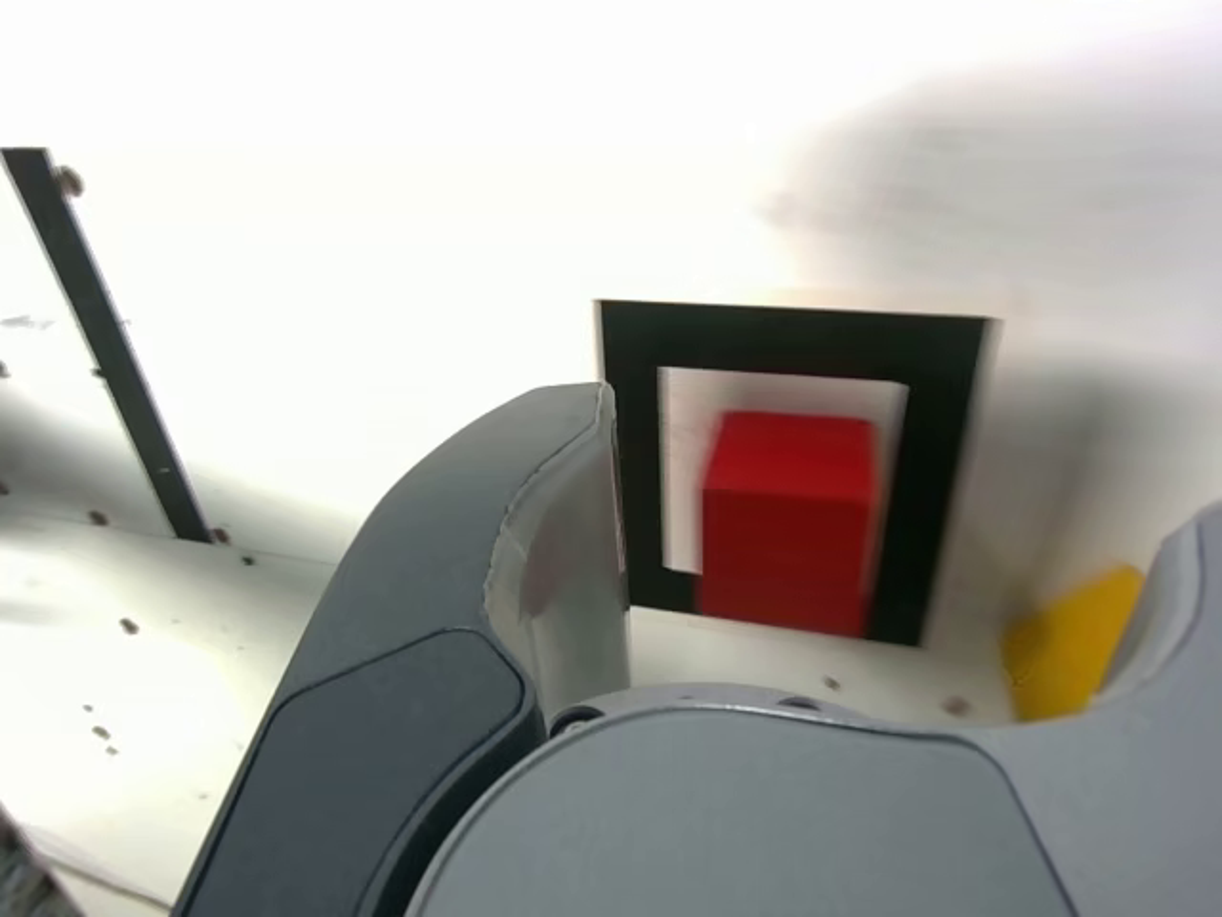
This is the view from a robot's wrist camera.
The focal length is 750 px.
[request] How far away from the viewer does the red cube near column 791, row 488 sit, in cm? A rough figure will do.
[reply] ~17cm
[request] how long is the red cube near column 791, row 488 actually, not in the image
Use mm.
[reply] ~54mm
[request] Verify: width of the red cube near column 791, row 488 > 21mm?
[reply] yes
